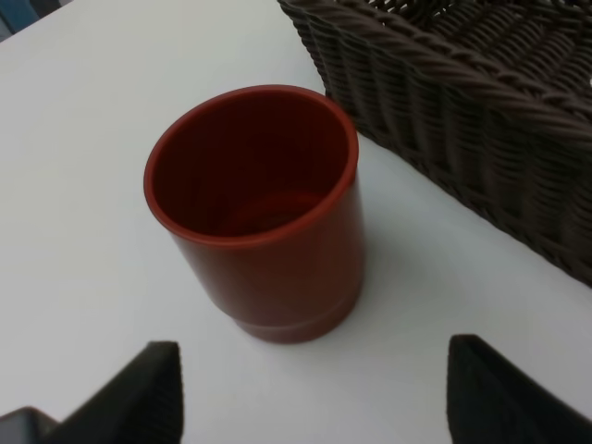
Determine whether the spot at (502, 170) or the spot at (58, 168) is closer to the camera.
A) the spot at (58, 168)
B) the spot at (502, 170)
B) the spot at (502, 170)
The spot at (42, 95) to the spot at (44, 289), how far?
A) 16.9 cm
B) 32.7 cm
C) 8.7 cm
A) 16.9 cm
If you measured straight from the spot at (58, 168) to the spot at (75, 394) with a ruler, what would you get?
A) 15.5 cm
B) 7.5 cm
A) 15.5 cm
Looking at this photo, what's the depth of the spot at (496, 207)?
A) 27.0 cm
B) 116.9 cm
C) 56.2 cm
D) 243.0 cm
A) 27.0 cm
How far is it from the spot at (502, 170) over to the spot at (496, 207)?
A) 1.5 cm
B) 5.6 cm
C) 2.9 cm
C) 2.9 cm
